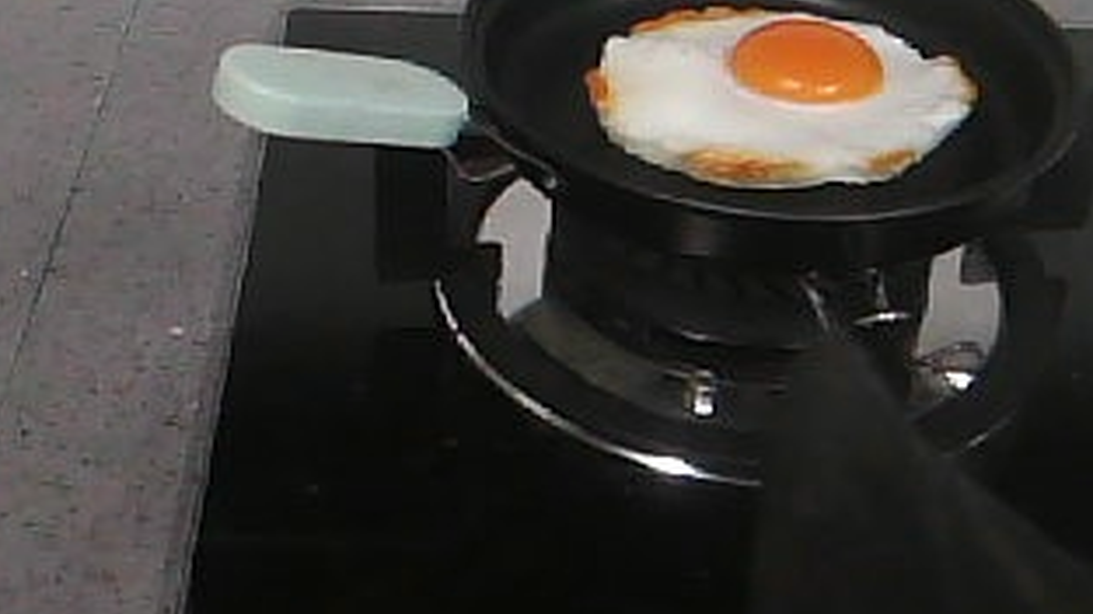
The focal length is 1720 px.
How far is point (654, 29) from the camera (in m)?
0.502
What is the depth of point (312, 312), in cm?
50.7
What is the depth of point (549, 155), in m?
0.427
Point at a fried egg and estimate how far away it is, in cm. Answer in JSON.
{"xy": [783, 92], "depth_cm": 47.1}
